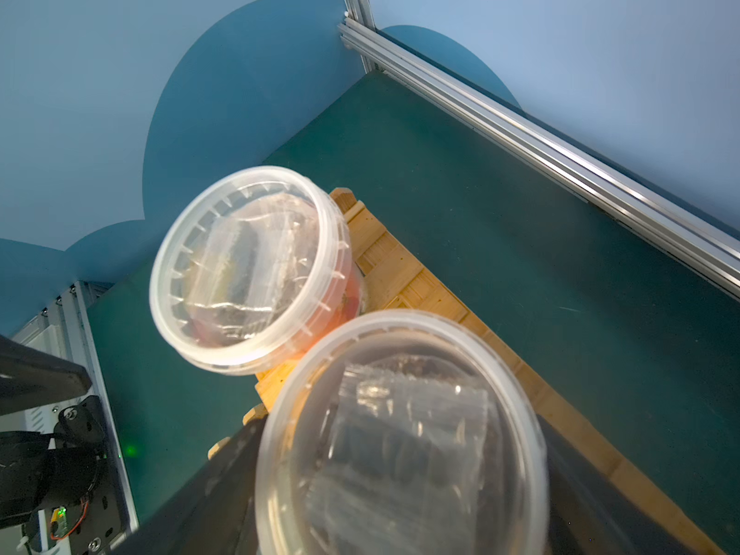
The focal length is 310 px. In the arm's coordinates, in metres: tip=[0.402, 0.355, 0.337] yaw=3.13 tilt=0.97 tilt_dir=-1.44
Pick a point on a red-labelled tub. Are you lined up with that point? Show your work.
Red-labelled tub: at (247, 269)
Where the gripper would land, going straight down: (445, 440)
Error right in the image ~ -0.046 m
Error up in the image ~ 0.045 m
Image right, in the arm's axes = (cos(yaw), sin(yaw)) = (cos(3.13), sin(3.13)) = (-1.000, 0.012)
Image up, in the arm's axes = (-sin(yaw), cos(yaw)) = (-0.012, -1.000)
Move = error right * image right + error up * image up = -0.046 * (-1.000, 0.012) + 0.045 * (-0.012, -1.000) = (0.045, -0.046) m
New position = tip + move = (0.402, 0.355) + (0.045, -0.046) = (0.447, 0.309) m
Length of the move = sqrt(0.045**2 + (-0.046)**2) = 0.064 m
Lined up (within 0.02 m)? 0.064 >= 0.02, so no
